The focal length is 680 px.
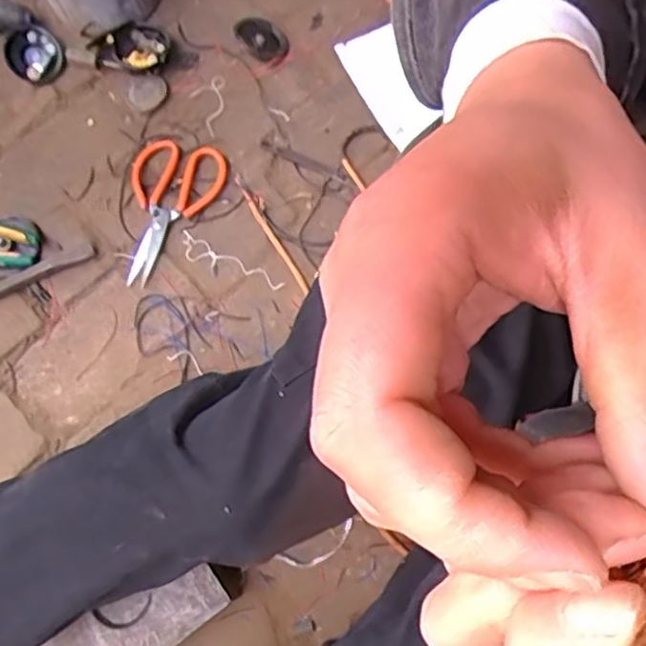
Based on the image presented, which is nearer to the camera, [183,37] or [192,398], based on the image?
[192,398]

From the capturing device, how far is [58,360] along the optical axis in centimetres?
74.7

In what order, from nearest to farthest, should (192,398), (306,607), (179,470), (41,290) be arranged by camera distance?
1. (179,470)
2. (192,398)
3. (306,607)
4. (41,290)

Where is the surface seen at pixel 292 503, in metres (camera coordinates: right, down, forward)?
(-0.019, 0.114, 0.430)

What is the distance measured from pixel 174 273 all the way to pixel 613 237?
672mm

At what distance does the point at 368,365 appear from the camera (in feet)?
0.36

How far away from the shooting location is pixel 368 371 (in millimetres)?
110

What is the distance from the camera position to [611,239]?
134 millimetres

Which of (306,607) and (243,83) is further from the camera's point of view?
(243,83)

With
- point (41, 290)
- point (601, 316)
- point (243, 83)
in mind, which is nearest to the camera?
point (601, 316)

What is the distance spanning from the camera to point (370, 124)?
839mm

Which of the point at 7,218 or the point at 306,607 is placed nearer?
the point at 306,607

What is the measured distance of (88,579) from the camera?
18.38 inches

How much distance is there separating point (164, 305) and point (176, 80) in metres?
0.29

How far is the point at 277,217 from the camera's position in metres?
0.80

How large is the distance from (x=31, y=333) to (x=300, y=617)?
41.8cm

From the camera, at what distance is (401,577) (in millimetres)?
446

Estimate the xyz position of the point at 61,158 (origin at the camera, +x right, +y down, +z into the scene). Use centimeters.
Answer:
(-30.5, -19.2, 79.0)

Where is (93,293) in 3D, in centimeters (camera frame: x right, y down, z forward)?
(-25.9, -3.3, 76.2)

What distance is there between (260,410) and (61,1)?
61.7cm

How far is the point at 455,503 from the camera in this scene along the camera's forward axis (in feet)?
0.34

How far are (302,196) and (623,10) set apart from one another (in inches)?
23.46

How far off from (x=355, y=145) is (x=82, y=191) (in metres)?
0.33
